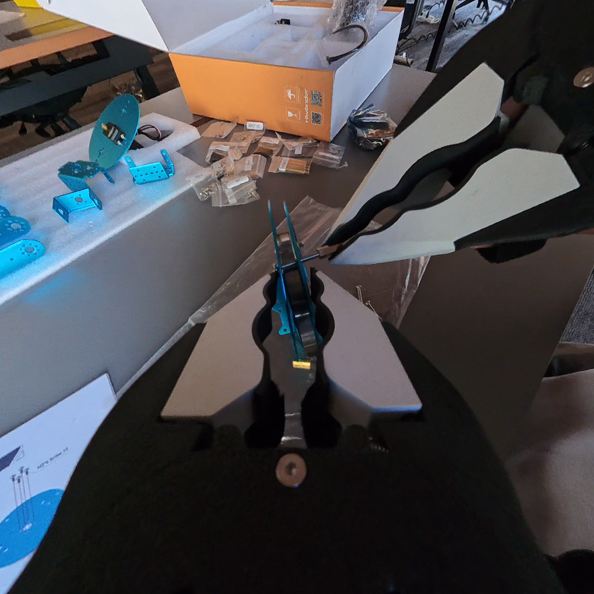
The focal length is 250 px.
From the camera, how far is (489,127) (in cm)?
10.2

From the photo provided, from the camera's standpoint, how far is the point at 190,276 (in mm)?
273

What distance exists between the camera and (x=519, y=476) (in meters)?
0.187

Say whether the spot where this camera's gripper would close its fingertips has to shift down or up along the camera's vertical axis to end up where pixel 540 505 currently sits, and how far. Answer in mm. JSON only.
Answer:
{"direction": "down", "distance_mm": 159}

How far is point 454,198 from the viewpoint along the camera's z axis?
0.353 feet

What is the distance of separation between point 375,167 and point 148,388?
0.448ft

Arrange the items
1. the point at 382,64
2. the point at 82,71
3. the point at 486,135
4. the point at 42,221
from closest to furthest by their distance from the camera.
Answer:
1. the point at 486,135
2. the point at 42,221
3. the point at 382,64
4. the point at 82,71

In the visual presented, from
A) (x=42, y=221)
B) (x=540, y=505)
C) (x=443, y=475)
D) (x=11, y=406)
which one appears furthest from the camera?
(x=42, y=221)

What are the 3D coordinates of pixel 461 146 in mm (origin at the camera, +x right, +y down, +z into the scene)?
(72, -66, 109)

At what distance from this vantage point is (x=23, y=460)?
7.48 inches

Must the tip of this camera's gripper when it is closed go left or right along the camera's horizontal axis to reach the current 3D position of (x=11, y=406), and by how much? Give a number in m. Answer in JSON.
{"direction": "left", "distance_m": 0.242}

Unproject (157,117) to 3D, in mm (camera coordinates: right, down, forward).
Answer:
(-239, -308, 427)

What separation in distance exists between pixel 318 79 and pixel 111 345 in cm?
40.4

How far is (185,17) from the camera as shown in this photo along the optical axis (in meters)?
0.463

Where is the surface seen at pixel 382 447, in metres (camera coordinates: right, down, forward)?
(0.021, 0.037, 0.062)

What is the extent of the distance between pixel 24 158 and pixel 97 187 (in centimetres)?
17.9

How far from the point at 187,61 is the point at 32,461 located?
0.536 metres

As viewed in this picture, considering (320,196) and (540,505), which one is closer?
(540,505)

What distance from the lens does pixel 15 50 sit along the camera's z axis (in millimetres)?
710

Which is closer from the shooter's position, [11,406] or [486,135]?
[486,135]

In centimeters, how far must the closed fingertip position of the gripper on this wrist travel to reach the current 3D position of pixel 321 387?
10.6

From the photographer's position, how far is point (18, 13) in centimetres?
92.4

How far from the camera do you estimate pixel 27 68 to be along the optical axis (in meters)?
0.833

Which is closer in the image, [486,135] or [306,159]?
[486,135]

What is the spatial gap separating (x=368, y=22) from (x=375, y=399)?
24.65 inches

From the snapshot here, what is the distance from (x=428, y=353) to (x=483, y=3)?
4.734 metres

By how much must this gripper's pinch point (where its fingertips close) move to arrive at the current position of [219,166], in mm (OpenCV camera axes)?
(-114, -177, 213)
